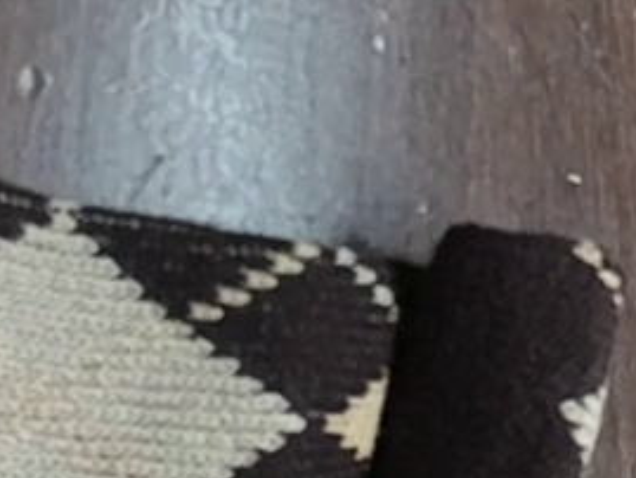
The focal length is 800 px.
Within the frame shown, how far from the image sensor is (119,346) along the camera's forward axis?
0.08 metres

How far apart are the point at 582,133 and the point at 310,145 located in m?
0.06

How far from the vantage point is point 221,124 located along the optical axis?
3.73 inches

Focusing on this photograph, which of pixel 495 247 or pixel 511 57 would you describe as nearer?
pixel 495 247

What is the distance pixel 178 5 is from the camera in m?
0.09

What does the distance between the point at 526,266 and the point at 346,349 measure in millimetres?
22

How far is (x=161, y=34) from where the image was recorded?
0.09 meters

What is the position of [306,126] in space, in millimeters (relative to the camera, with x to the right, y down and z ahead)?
(-2, -14, 101)

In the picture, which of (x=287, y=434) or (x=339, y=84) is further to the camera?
(x=339, y=84)

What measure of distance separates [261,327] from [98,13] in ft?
0.13

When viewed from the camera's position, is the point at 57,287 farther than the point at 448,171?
No

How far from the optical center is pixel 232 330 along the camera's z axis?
3.28 inches

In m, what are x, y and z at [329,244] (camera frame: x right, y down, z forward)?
(0.002, 0.001, 0.102)

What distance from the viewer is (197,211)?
9.2 cm

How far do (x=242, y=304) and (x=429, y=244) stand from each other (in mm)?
36

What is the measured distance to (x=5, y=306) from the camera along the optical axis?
0.07 m

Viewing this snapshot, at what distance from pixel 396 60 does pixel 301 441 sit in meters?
0.06

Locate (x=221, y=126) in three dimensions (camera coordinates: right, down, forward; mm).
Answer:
(-12, -13, 95)

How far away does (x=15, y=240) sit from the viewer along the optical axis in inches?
2.99

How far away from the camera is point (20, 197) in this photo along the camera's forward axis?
7.8 cm
